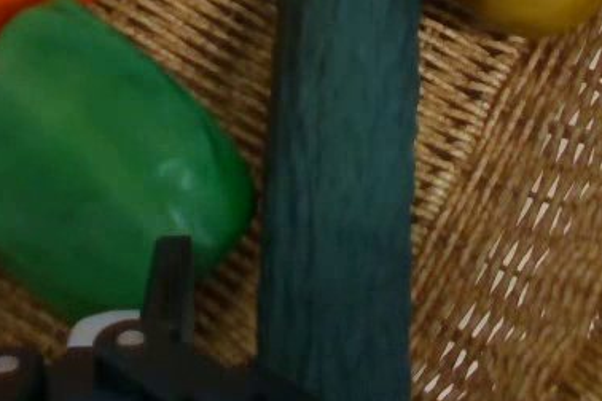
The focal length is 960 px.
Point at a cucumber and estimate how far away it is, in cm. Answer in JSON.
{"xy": [335, 274], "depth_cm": 21.1}
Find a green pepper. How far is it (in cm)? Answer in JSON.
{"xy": [66, 155], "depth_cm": 22.1}
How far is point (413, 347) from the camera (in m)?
0.278
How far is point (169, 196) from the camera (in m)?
0.225
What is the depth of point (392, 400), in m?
0.210
